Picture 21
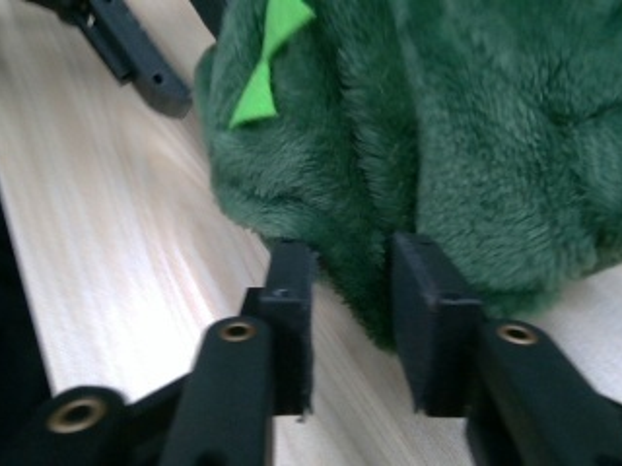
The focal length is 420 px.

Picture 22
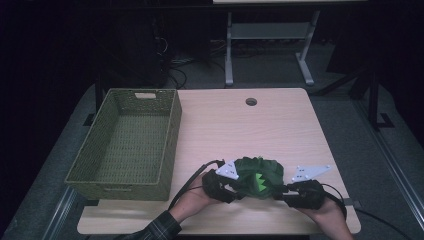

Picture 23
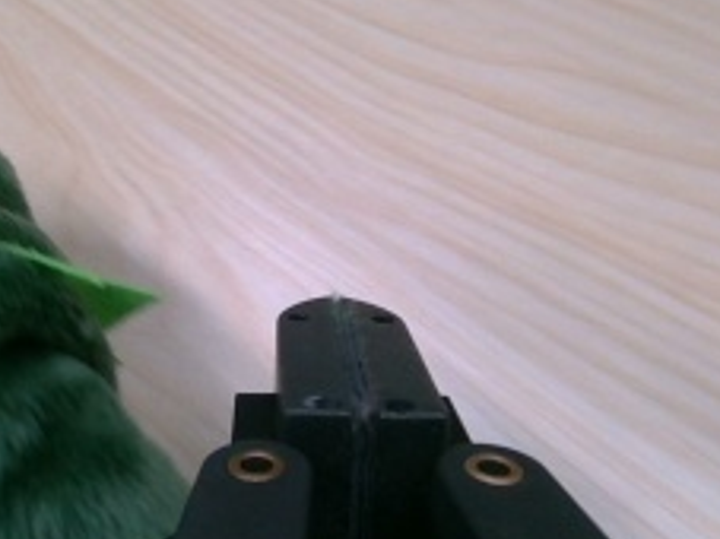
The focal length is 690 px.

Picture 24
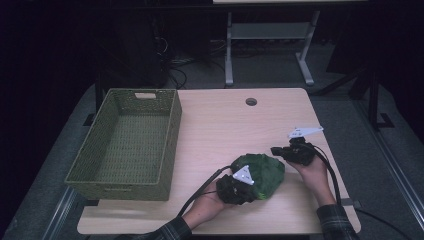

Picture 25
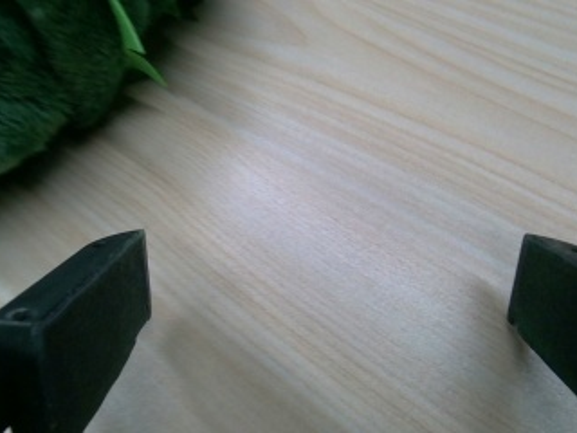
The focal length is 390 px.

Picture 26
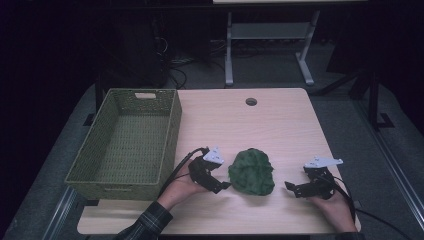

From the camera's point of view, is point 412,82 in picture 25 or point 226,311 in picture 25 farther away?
point 412,82 in picture 25
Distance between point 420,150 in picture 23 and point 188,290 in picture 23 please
roughly 2.9 inches
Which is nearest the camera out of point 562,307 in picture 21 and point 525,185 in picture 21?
point 525,185 in picture 21
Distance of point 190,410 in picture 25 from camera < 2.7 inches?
no
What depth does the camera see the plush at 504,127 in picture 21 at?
roughly 4.4 inches
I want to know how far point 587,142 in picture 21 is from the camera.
roughly 4.2 inches
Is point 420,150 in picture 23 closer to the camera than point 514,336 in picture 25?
no
